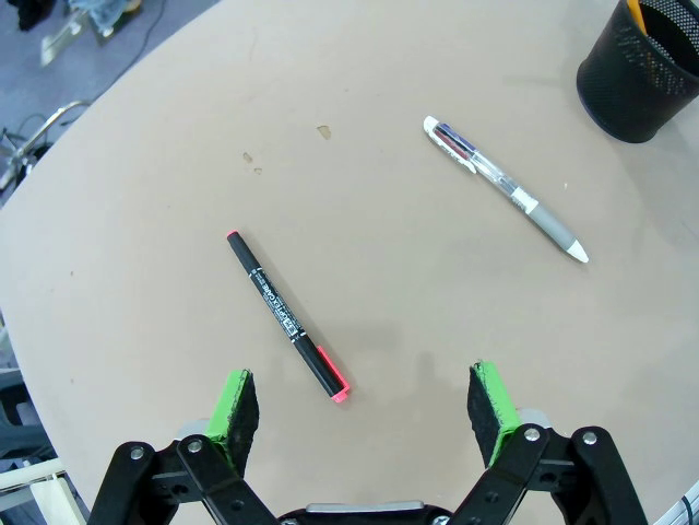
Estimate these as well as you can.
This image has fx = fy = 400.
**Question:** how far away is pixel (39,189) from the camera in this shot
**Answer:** 30.8cm

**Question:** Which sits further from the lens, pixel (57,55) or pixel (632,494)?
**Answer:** Pixel (57,55)

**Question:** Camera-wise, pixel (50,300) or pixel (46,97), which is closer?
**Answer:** Pixel (50,300)

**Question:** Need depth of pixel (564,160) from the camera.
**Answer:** 23.9cm

